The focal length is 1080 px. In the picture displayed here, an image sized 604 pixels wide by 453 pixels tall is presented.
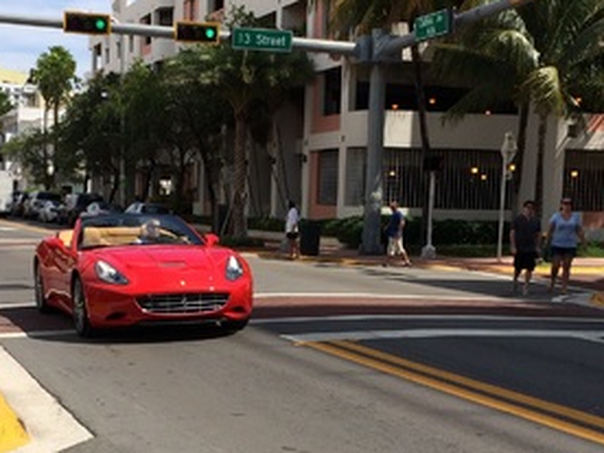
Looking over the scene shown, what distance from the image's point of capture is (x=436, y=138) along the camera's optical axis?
119 ft

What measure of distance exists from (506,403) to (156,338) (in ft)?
16.0

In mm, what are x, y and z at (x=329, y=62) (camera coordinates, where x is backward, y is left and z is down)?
(-39638, -970, -5883)

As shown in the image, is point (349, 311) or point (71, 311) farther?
point (349, 311)

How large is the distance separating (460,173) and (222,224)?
13688 mm

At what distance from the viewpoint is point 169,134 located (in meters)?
49.2

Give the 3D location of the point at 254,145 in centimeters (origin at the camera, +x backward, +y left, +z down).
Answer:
(-4936, 215, -364)

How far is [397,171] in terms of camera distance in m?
36.9

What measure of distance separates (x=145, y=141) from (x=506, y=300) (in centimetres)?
3454

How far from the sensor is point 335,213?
3891 centimetres

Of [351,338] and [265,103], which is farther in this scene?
[265,103]

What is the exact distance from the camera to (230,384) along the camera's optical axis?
933cm

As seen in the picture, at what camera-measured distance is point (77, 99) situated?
62004mm

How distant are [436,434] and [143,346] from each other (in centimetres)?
489

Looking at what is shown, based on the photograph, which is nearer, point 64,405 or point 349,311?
point 64,405

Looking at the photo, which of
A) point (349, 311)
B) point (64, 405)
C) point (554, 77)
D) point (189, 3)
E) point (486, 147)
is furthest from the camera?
point (189, 3)

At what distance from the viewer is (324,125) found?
130ft

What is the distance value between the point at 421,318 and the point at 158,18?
51.4 meters

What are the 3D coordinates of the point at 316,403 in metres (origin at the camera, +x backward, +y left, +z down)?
(-8.47, -0.11, 1.40)

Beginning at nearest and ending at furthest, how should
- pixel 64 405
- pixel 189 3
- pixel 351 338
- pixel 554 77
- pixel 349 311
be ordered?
pixel 64 405, pixel 351 338, pixel 349 311, pixel 554 77, pixel 189 3

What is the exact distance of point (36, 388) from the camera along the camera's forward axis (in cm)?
916

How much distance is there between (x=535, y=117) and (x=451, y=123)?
362cm

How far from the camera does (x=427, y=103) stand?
39199 mm
